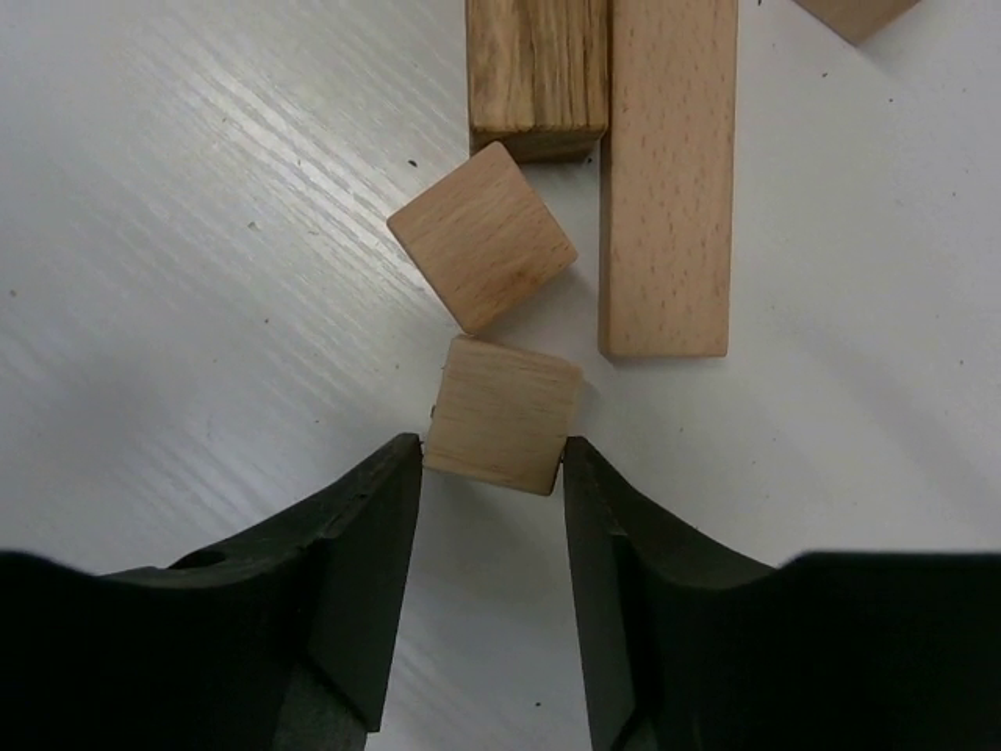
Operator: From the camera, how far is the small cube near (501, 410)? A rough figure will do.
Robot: 13 cm
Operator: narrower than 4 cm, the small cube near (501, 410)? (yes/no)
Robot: Yes
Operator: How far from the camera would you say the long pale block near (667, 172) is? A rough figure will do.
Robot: 15 cm
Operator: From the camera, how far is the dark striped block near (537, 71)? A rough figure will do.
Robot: 13 cm
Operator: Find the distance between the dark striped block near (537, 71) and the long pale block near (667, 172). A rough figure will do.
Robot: 4 cm
